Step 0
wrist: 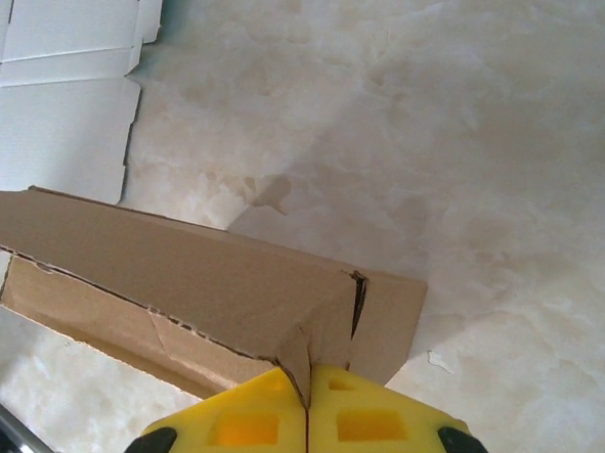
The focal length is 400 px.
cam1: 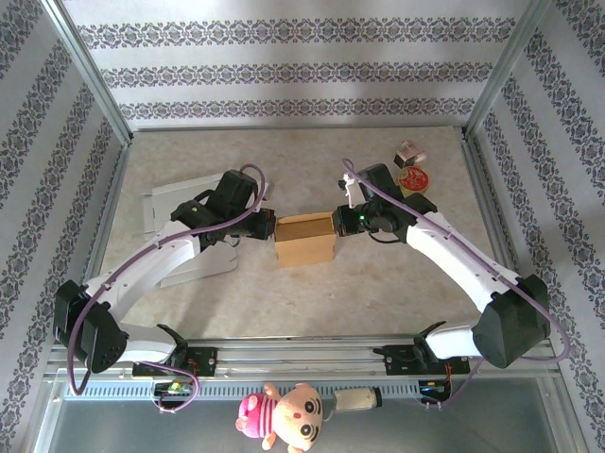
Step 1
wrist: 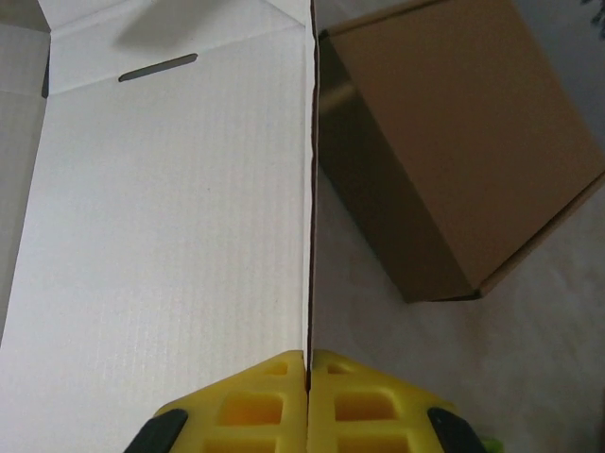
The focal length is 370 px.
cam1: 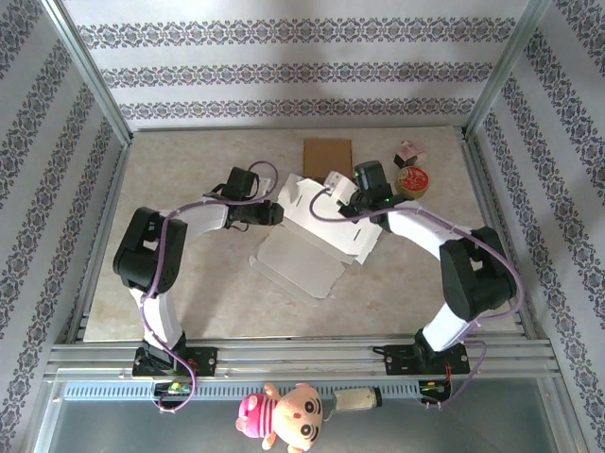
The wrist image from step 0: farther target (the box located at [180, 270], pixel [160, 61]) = pixel [160, 61]
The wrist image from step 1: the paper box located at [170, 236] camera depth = 137 millimetres
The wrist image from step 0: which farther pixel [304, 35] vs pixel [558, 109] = pixel [304, 35]
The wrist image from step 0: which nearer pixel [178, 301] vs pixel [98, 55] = pixel [178, 301]
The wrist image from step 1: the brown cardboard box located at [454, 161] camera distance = 190 millimetres
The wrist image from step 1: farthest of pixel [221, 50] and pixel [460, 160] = pixel [460, 160]
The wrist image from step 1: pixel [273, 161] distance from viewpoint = 133 millimetres
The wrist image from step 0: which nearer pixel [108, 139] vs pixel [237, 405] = pixel [237, 405]
